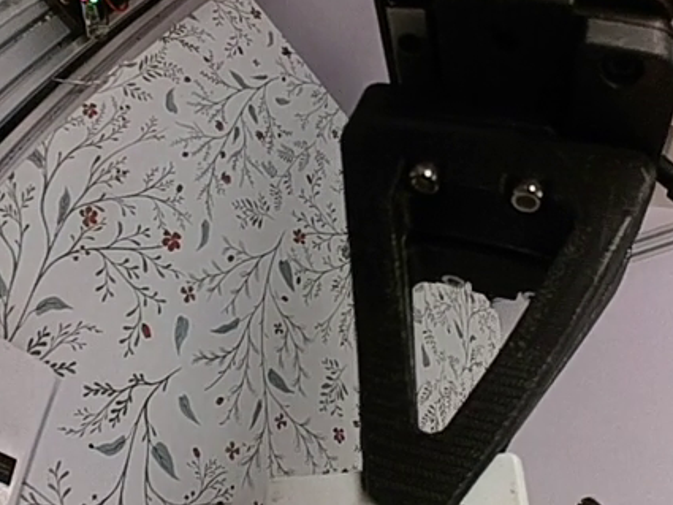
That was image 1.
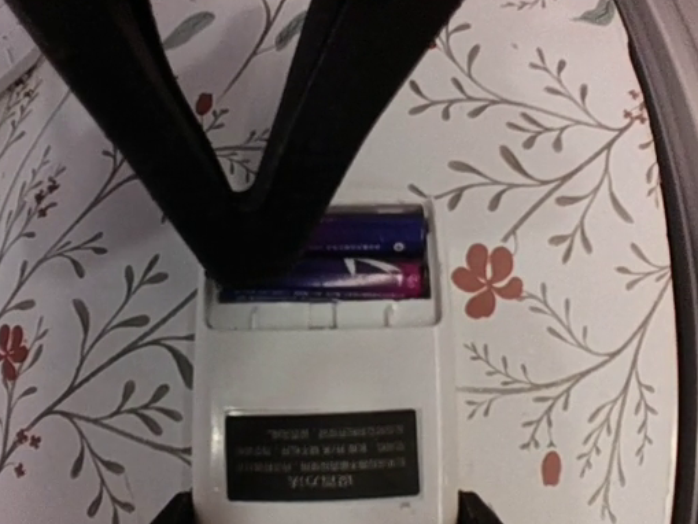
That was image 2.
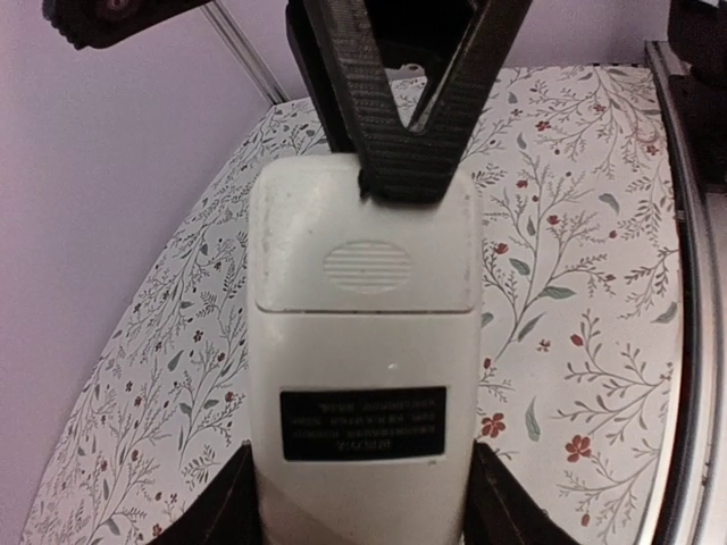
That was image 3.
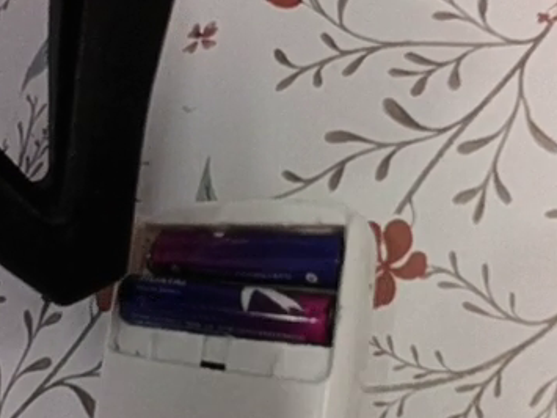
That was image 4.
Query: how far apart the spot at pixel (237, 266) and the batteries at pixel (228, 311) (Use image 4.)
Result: 9 mm
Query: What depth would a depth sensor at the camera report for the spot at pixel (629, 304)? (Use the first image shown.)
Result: 767 mm
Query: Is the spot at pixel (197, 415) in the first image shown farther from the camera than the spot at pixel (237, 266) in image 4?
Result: yep
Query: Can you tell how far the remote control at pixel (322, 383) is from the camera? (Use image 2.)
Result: 88 mm
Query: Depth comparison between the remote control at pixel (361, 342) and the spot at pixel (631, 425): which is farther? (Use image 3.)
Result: the spot at pixel (631, 425)
